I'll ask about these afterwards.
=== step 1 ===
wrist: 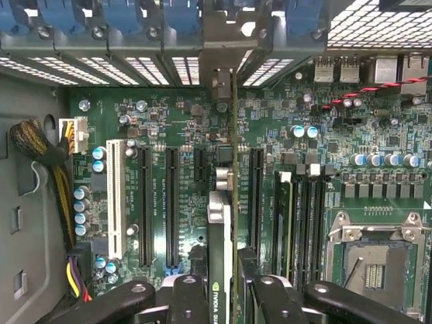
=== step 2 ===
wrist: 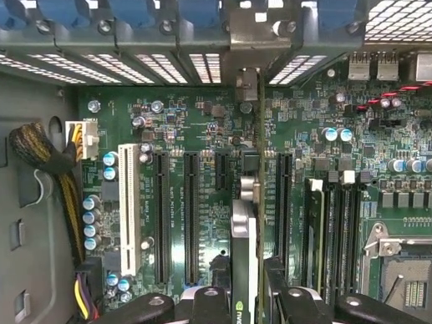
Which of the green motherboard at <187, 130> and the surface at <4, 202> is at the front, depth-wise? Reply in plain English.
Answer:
The surface at <4, 202>, it seems.
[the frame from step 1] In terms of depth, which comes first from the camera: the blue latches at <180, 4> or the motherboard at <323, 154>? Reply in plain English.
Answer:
Should be the blue latches.
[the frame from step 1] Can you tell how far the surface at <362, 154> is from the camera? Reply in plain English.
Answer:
Looks like 0.231 m.
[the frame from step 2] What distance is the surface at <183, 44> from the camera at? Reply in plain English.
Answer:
About 0.110 m.
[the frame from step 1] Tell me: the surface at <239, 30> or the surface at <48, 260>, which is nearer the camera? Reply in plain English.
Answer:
The surface at <239, 30>.
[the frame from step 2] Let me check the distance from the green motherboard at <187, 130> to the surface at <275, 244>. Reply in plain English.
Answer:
Close to 0.098 m.
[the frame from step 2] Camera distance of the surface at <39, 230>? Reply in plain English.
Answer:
Close to 0.189 m.
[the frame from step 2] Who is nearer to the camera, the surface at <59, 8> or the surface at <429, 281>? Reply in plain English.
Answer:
Pretty sure it's the surface at <59, 8>.
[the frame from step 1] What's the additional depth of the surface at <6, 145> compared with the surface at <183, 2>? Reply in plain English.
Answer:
Around 0.059 m, I think.
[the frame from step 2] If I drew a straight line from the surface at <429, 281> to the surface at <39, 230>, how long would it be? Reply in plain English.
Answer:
0.257 m or so.
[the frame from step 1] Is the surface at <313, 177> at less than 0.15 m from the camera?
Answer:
No
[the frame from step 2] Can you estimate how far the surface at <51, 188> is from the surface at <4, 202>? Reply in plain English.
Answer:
roughly 0.028 m
